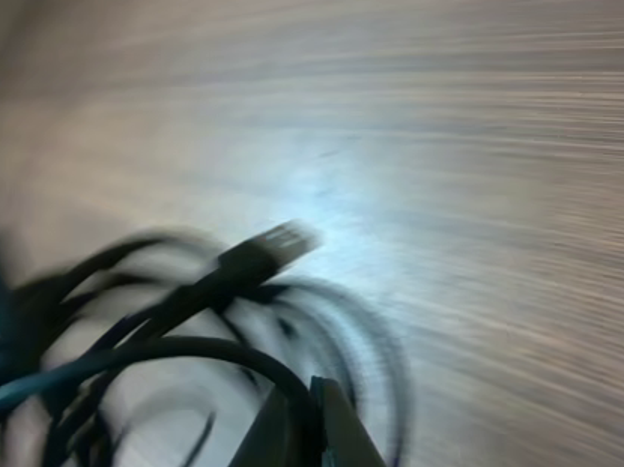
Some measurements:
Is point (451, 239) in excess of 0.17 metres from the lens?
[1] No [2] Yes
[2] Yes
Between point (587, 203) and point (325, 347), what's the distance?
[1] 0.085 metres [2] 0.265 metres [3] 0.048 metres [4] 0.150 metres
[4] 0.150 metres
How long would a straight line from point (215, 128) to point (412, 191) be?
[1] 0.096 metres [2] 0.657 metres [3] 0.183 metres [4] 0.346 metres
[3] 0.183 metres
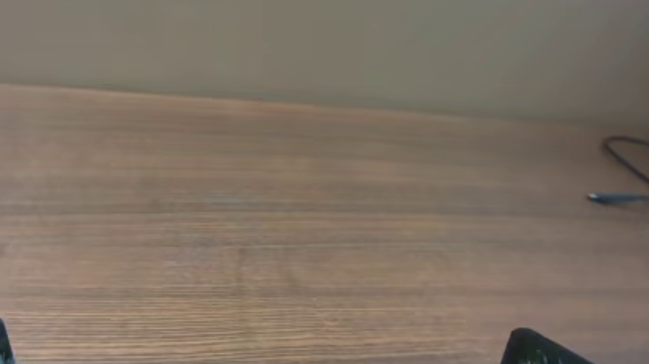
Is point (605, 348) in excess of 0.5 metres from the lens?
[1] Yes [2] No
[2] No
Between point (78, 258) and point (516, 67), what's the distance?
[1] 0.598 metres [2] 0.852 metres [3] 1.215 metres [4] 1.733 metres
[1] 0.598 metres
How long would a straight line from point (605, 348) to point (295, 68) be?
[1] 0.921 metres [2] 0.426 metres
[2] 0.426 metres
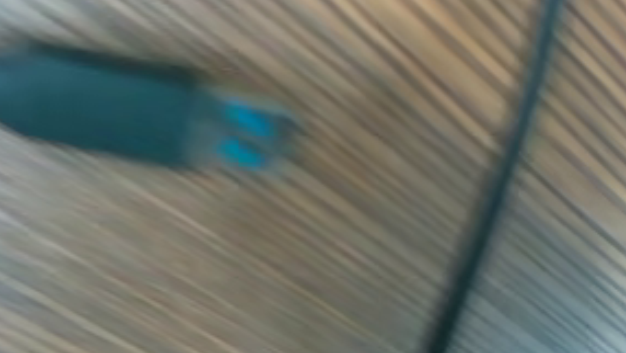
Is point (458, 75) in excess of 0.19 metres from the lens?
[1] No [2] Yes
[1] No
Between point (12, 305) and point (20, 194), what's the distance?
0.018 metres
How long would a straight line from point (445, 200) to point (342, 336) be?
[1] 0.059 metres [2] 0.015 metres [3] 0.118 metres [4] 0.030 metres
[4] 0.030 metres
